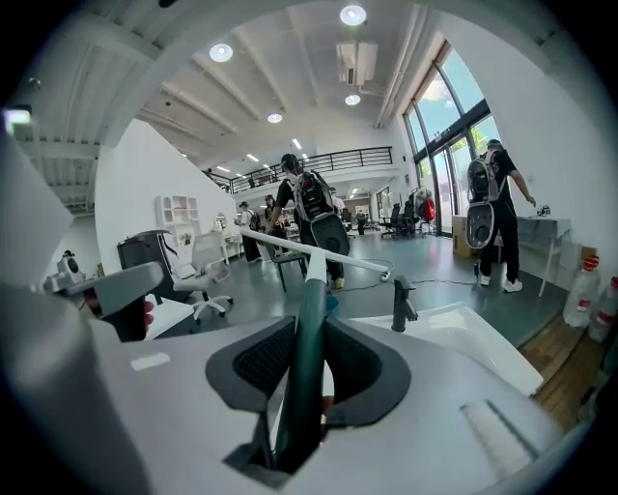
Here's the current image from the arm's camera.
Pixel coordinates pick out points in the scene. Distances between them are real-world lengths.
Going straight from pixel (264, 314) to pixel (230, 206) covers 4.54m.
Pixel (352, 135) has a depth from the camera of 5.02m.
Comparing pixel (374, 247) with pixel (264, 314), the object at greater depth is pixel (374, 247).
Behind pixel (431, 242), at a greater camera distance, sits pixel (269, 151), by 2.75m.
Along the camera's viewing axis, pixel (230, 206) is 4.61m out.
